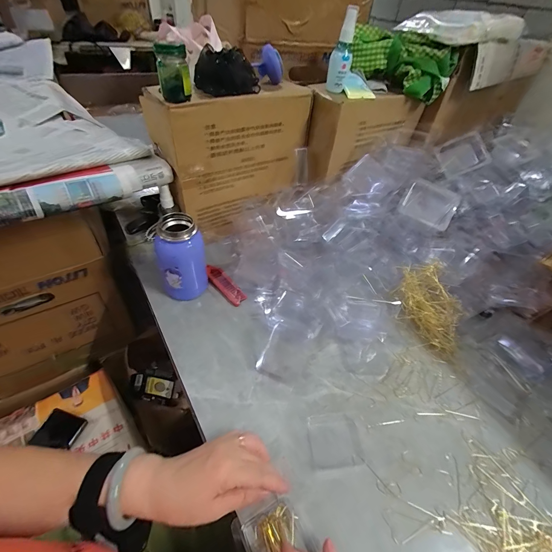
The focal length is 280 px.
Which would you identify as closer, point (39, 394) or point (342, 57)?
point (342, 57)

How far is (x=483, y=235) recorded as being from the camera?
1.862 feet

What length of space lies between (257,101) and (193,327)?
1.311 feet

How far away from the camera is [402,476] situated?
34.6 cm

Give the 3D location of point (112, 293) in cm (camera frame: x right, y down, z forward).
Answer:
(-37.2, 4.1, 64.3)

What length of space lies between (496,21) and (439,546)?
0.84m

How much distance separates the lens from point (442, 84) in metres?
0.57

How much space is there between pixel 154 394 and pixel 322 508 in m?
0.51

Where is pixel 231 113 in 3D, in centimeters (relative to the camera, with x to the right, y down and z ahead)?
(-7.4, -27.0, 47.1)

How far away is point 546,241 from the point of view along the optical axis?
547 millimetres

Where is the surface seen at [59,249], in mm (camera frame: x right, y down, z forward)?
(-395, -48, 515)

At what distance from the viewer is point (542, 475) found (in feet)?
1.20

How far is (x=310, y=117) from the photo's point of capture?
564 mm

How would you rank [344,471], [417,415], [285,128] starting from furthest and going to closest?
[285,128]
[417,415]
[344,471]

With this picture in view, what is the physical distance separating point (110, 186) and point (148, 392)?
1.602 feet

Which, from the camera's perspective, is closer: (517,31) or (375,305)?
(375,305)

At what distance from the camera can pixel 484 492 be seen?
344 millimetres

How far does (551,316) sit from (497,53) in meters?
0.55

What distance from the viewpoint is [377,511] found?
0.32 meters

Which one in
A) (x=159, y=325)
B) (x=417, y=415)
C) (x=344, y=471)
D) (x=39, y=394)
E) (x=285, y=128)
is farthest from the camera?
(x=39, y=394)

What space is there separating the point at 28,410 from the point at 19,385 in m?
0.11

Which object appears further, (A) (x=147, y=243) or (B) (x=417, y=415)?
(A) (x=147, y=243)

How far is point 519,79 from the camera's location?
0.69 m
